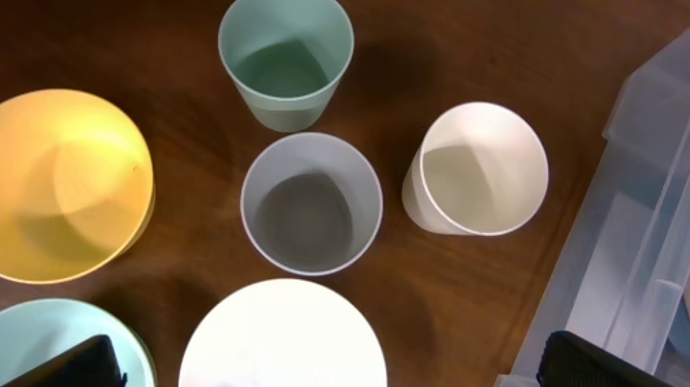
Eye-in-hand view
### Is the separation between the surface at (45, 60) and the camera under 72 centimetres? Yes or no?
yes

### Find a tilted cream cup. Give the pixel, then the depth in cm.
(477, 171), 32 centimetres

### Point to a grey cup.
(310, 203)

### what is distance between the yellow bowl near (49, 186) and the surface at (261, 138)
No need to be exact.
Best guess: 15 centimetres.

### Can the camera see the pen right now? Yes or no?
no

